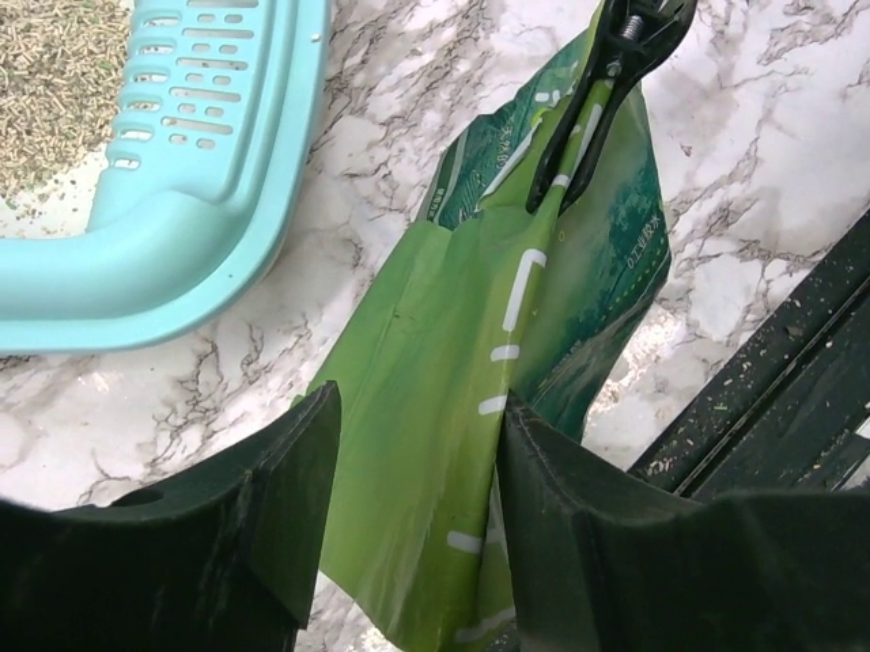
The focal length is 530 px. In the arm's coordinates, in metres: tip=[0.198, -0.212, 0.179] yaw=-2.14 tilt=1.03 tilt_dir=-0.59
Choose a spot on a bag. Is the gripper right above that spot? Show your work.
Bag: at (422, 340)
Spot straight below the gripper: (415, 399)
Offset right in the picture ≈ 0.002 m
Offset up in the picture ≈ 0.018 m
Picture right, in the arm's axes = (cos(yaw), sin(yaw)) = (cos(-2.14), sin(-2.14)) = (-0.539, -0.842)
Picture up, in the arm's axes = (-sin(yaw), cos(yaw)) = (0.842, -0.539)
Move = offset right × picture right + offset up × picture up = 0.002 × (-0.539, -0.842) + 0.018 × (0.842, -0.539) = (0.014, -0.011) m
Goal = tip + move = (0.198, -0.212) + (0.014, -0.011) = (0.212, -0.223) m
Length of the move = √(0.014² + (-0.011)²) = 0.018 m
Lined up (within 0.02 m)? 0.018 < 0.02, so yes
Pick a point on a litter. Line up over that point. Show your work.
Litter: at (55, 68)
Spot straight below the gripper: (415, 399)
Offset right in the picture ≈ -0.215 m
Offset up in the picture ≈ 0.199 m
Picture right, in the arm's axes = (cos(yaw), sin(yaw)) = (cos(-2.14), sin(-2.14)) = (-0.539, -0.842)
Picture up, in the arm's axes = (-sin(yaw), cos(yaw)) = (0.842, -0.539)
Move = offset right × picture right + offset up × picture up = -0.215 × (-0.539, -0.842) + 0.199 × (0.842, -0.539) = (0.283, 0.074) m
Goal = tip + move = (0.198, -0.212) + (0.283, 0.074) = (0.481, -0.138) m
Length of the move = √(0.283² + 0.074²) = 0.293 m
Already lined up (within 0.02 m)? 0.293 ≥ 0.02, so no
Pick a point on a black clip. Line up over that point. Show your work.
Black clip: at (617, 48)
Spot straight below the gripper: (415, 399)
Offset right in the picture ≈ 0.053 m
Offset up in the picture ≈ 0.091 m
Picture right, in the arm's axes = (cos(yaw), sin(yaw)) = (cos(-2.14), sin(-2.14)) = (-0.539, -0.842)
Picture up, in the arm's axes = (-sin(yaw), cos(yaw)) = (0.842, -0.539)
Move = offset right × picture right + offset up × picture up = 0.053 × (-0.539, -0.842) + 0.091 × (0.842, -0.539) = (0.048, -0.094) m
Goal = tip + move = (0.198, -0.212) + (0.048, -0.094) = (0.246, -0.306) m
Length of the move = √(0.048² + (-0.094)²) = 0.106 m
Already lined up (within 0.02 m)? 0.106 ≥ 0.02, so no
